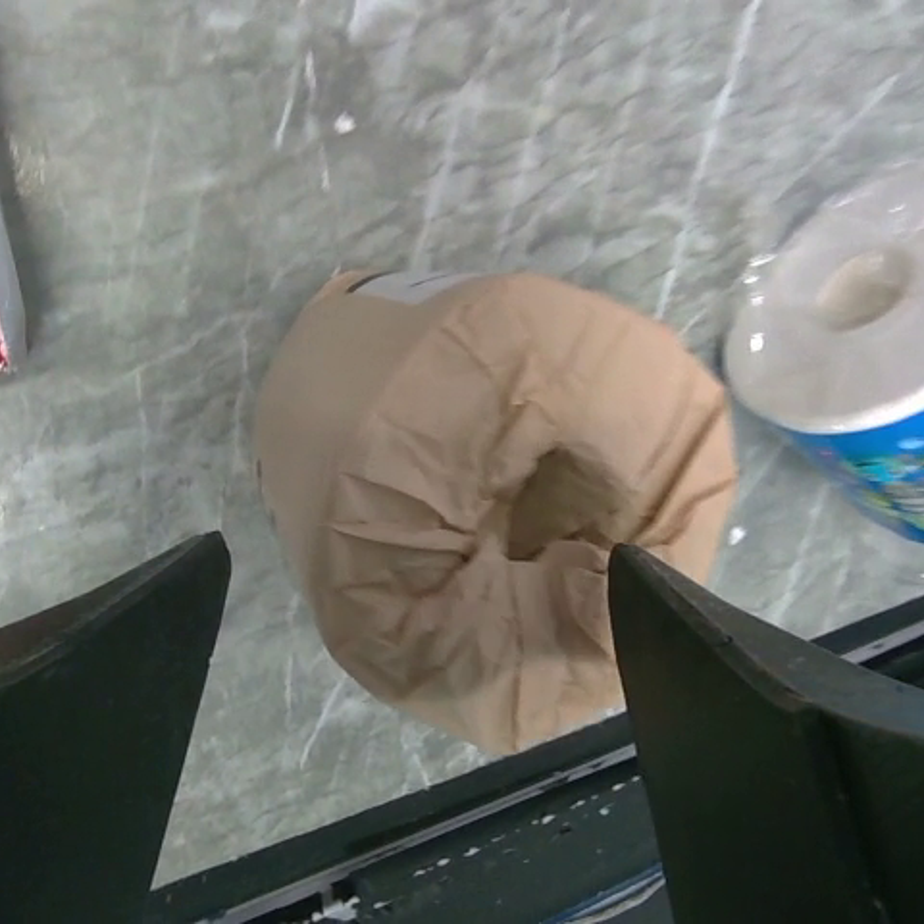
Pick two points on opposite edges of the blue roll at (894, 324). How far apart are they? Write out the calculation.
Actual size ~ 13.7 cm
Edge pixels: (894, 168), (894, 528)
Size in the image = 528 - 168 = 360 px
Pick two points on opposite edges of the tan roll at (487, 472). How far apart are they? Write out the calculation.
Actual size ~ 9.5 cm
Edge pixels: (381, 697), (575, 287)
Size in the image = sqrt((575 - 381)**2 + (697 - 287)**2) = 454 px
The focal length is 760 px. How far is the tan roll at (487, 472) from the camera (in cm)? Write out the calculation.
Distance = focal length * actual size / size in the image = 760 * 9.5 / 454 = 15.9 cm
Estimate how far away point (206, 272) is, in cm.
23.0
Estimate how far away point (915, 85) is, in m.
0.325
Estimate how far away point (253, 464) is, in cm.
25.0
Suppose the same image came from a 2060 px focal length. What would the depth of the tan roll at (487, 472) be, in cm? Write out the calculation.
Distance = focal length * actual size / size in the image = 2060 * 9.5 / 454 = 43.1 cm
